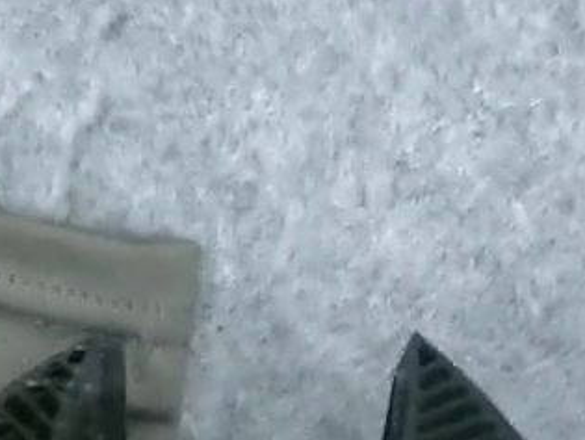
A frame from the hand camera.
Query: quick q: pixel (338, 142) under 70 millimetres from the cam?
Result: nope
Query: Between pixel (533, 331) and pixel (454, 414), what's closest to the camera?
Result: pixel (454, 414)
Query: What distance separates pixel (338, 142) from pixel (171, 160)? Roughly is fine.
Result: ~30 millimetres
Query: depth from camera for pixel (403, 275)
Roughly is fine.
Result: ~161 millimetres
